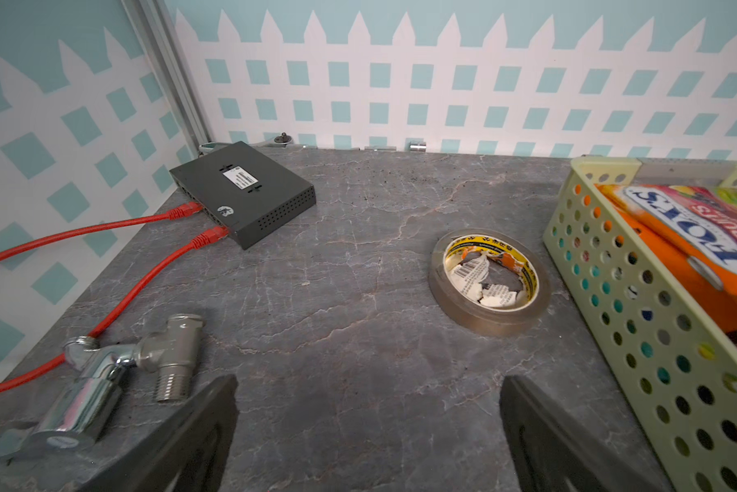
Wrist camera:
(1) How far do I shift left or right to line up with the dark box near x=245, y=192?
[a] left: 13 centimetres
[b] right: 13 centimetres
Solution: [a] left: 13 centimetres
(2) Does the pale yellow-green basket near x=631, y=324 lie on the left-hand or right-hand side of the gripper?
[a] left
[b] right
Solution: [b] right
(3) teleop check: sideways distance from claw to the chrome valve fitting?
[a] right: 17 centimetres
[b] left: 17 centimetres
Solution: [b] left: 17 centimetres
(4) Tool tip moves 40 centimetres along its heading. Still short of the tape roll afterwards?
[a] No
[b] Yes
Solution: [a] No
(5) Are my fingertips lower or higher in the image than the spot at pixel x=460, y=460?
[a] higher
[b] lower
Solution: [a] higher
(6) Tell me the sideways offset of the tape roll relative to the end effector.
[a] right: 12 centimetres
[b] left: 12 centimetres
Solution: [a] right: 12 centimetres
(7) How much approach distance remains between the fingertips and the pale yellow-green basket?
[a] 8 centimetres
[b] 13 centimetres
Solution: [a] 8 centimetres
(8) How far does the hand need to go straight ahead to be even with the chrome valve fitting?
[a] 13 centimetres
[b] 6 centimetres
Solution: [b] 6 centimetres
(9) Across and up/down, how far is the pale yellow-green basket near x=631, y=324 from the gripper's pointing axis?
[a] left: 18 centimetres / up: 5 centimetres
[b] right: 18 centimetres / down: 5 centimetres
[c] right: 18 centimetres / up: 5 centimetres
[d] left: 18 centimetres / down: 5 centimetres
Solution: [b] right: 18 centimetres / down: 5 centimetres
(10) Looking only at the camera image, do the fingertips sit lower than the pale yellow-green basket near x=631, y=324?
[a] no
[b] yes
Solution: [b] yes
